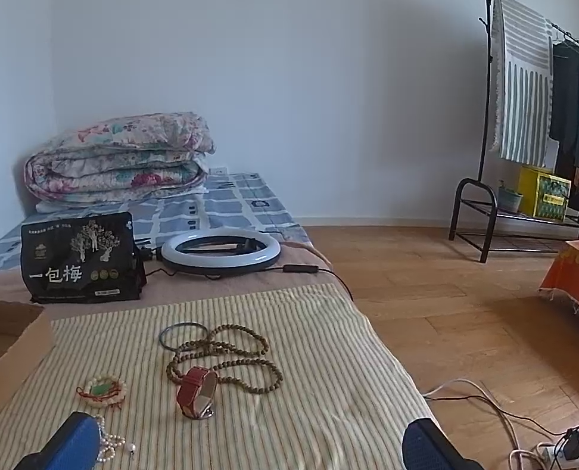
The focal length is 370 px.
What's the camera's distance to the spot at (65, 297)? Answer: Around 0.57 metres
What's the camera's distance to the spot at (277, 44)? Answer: Around 1.69 metres
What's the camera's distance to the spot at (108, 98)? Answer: Around 1.58 metres
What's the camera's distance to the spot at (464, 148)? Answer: Around 2.08 metres
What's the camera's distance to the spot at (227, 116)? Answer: Around 1.77 metres
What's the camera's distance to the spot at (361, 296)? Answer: Around 1.32 metres
